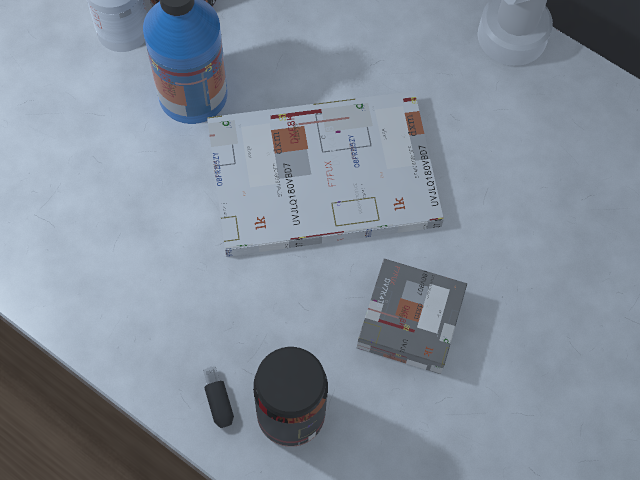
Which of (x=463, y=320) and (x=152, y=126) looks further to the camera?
(x=152, y=126)

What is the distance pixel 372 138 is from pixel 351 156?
2.9 cm

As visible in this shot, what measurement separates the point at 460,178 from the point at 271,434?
0.32 meters

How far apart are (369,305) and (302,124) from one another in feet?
0.66

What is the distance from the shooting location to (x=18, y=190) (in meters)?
1.01

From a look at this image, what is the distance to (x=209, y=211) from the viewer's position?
3.318 feet

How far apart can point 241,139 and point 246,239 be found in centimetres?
10.6

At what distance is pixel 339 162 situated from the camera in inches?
40.00

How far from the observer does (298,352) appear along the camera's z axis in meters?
0.84

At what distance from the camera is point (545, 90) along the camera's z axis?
1.07m

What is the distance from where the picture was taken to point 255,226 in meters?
0.99

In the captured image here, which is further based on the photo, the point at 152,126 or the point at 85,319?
the point at 152,126

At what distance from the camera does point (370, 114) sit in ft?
3.40

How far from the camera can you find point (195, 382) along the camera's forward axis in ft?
3.10

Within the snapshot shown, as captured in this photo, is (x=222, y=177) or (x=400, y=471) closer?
(x=400, y=471)

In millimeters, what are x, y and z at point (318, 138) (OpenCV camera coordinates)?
(-1, -99, 1026)

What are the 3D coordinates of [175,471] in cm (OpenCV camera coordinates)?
(-24.4, 39.2, 178.7)
